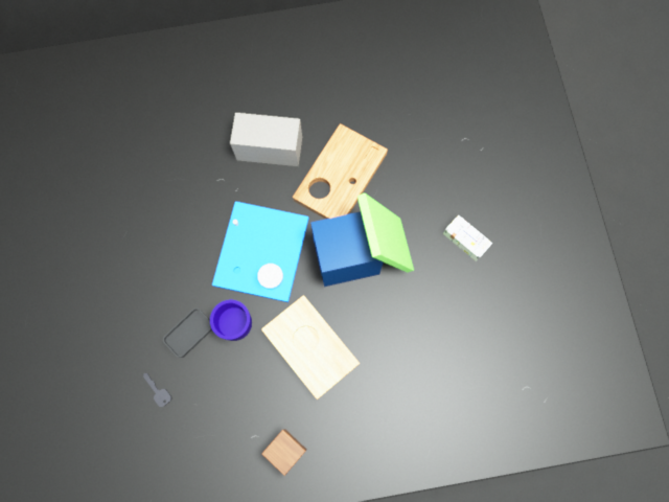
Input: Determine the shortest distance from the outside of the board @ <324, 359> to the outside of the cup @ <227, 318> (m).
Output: approx. 0.015m
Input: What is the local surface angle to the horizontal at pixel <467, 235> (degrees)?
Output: approx. 0 deg
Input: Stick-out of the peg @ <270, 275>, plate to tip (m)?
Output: approx. 0.017m
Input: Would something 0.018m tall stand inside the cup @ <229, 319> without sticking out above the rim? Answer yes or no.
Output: yes
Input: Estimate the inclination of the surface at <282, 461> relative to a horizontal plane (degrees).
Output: approx. 0 deg
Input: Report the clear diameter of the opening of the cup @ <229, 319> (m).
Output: approx. 0.044m
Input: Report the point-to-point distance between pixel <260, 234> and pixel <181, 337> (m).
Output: approx. 0.179m
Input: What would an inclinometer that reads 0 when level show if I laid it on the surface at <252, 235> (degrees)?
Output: approx. 0 deg
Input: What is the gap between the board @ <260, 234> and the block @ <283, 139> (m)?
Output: approx. 0.067m
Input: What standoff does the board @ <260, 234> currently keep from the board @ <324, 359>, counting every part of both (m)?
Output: approx. 0.008m
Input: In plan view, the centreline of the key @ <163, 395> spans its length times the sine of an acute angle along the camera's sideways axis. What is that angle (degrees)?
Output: approx. 37 deg
